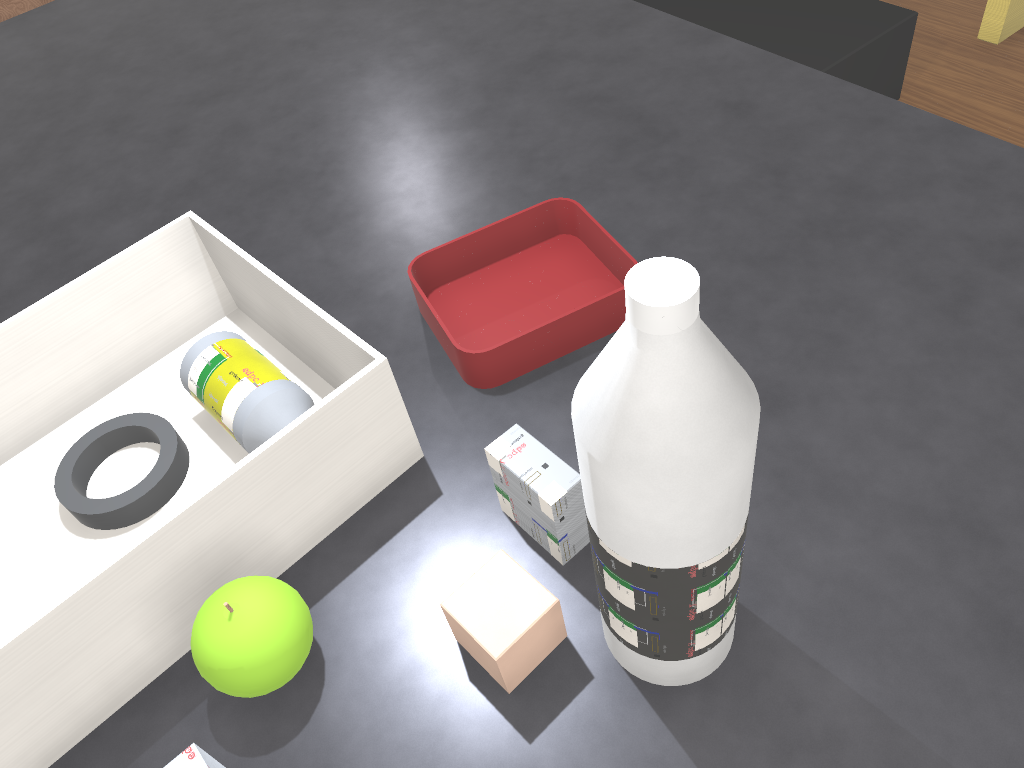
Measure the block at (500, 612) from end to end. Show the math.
Actual span ≈ 7.4 cm
Opposite edges: (467, 580), (545, 657)
Span in the image = √((545 - 467)² + (657 - 580)²) = 110 px
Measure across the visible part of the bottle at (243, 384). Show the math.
Actual span ≈ 6.4 cm
Opposite edges: (212, 416), (268, 360)
Span in the image = √((268 - 212)² + (416 - 360)²) = 79 px
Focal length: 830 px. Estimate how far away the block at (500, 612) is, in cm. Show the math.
Depth = focal length · actual span / span in the image = 830 · 7.4 / 110 = 55.8 cm
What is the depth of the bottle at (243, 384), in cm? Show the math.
Depth = focal length · actual span / span in the image = 830 · 6.4 / 79 = 67.2 cm
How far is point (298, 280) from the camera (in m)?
0.87
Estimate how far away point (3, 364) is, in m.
0.71
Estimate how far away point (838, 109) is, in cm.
92.8
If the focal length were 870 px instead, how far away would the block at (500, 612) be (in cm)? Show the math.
Depth = focal length · actual span / span in the image = 870 · 7.4 / 110 = 58.5 cm
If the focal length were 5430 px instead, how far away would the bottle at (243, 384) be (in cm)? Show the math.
Depth = focal length · actual span / span in the image = 5430 · 6.4 / 79 = 439.9 cm
